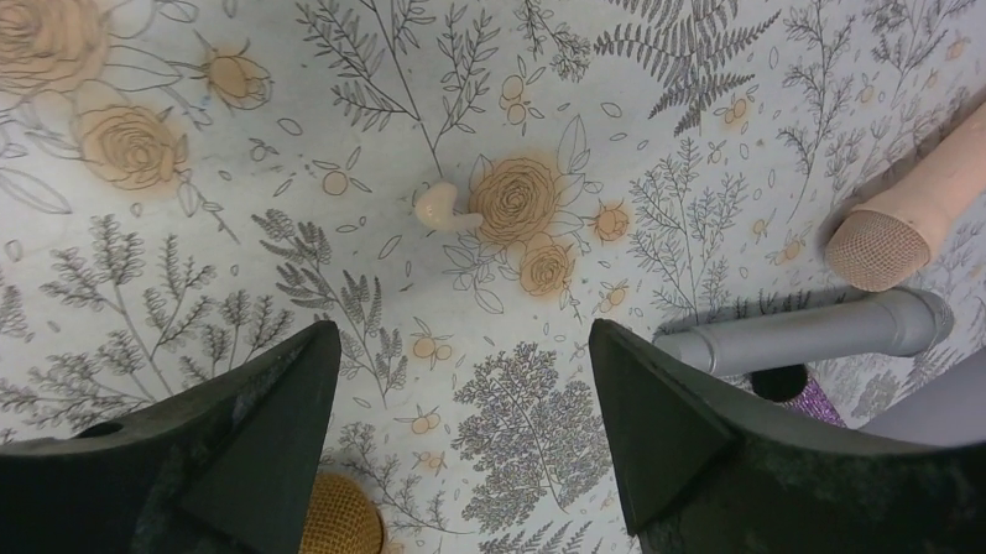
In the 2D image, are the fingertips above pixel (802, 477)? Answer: Yes.
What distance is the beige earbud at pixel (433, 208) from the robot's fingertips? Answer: That's about 0.072 m.
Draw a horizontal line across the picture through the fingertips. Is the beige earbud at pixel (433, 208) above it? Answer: Yes.
